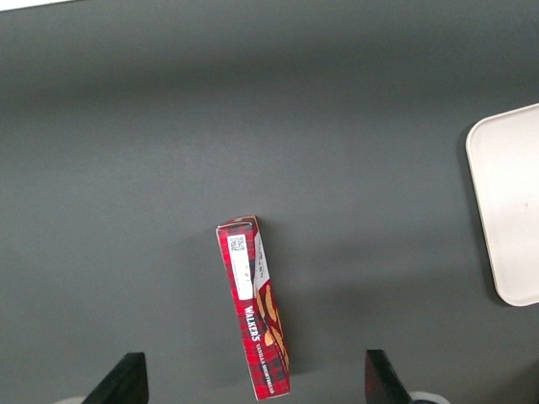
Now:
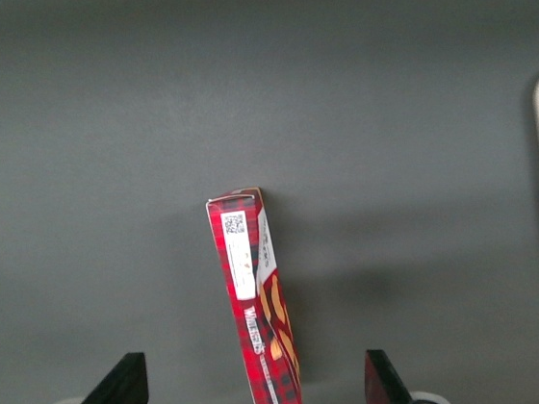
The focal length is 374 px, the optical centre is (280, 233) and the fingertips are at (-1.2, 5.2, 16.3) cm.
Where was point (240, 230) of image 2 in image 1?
[241, 248]
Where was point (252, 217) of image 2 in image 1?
[250, 239]
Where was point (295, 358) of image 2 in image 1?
[284, 349]
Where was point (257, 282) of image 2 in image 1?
[254, 287]
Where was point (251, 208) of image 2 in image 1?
[249, 232]
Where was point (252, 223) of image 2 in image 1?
[250, 243]
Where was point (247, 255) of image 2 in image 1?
[247, 267]
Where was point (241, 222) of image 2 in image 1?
[242, 243]
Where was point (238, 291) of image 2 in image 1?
[239, 294]
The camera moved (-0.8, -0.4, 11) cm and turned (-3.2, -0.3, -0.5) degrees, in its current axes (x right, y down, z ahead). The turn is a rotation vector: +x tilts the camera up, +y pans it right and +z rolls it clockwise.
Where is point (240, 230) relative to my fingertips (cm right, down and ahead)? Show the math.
Same point in image 1: (241, 248)
Lens distortion: small
Corrected for the turn = (241, 248) rotated by (3.2, 0.3, 0.5) degrees = (243, 227)
Shift in x = 243 − 240 = 3 px, too small to triangulate
Depth ≈ 28.5 cm
Right of the camera = (x − centre x) × depth / focal length = (240 − 280) × 28.5 / 374 = -3.0 cm
Down from the camera = (y − centre y) × depth / focal length = (230 − 233) × 28.5 / 374 = -0.2 cm
From the fingertips = (right, down, depth) − fingertips = (-3.0, -0.2, 28.5) − (-1.2, 5.2, 16.3) = (-1.8, -5.4, 12.2) cm
Between the fingers? no
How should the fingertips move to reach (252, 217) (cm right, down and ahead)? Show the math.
Same point in image 1: (250, 239)
Lens distortion: small
Corrected for the turn = (250, 239) rotated by (3.2, 0.3, 0.5) degrees = (252, 218)
Shift in y = 218 − 217 = 1 px, too small to triangulate
Depth ≈ 28.3 cm
Right of the camera = (x − centre x) × depth / focal length = (252 − 280) × 28.3 / 374 = -2.1 cm
Down from the camera = (y − centre y) × depth / focal length = (217 − 233) × 28.3 / 374 = -1.2 cm
From the fingertips = (right, down, depth) − fingertips = (-2.1, -1.2, 28.3) − (-1.2, 5.2, 16.3) = (-0.9, -6.4, 12.0) cm
Between the fingers? no
